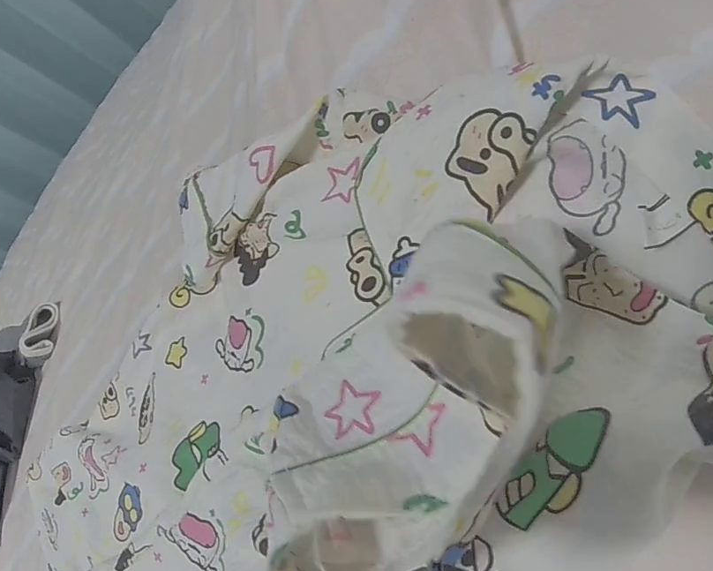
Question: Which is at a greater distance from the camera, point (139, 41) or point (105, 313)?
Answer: Point (139, 41).

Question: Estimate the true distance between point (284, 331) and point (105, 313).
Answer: Roughly 33.3 centimetres.

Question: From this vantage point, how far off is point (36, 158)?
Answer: Roughly 129.2 centimetres.

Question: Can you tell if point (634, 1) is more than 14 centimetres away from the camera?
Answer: Yes.

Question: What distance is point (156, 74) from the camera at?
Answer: Roughly 76.3 centimetres.

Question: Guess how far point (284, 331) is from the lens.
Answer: Roughly 25.1 centimetres.

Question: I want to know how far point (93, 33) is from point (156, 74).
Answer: Roughly 69.9 centimetres.

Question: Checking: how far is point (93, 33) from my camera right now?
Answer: Roughly 118.5 centimetres.

